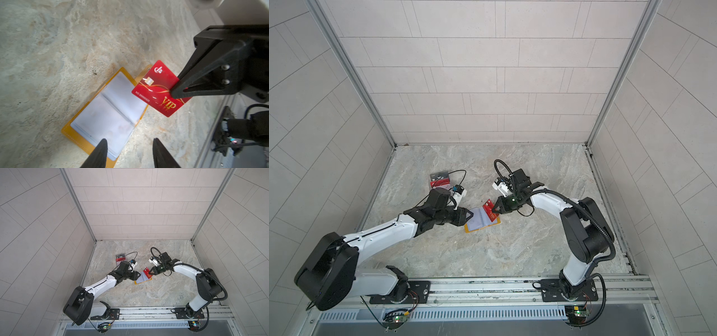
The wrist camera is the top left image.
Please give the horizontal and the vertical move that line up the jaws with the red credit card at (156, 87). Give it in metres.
0.039 m to the right, then 0.031 m up
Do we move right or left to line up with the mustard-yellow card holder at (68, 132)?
Left
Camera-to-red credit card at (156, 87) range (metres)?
About 0.132 m
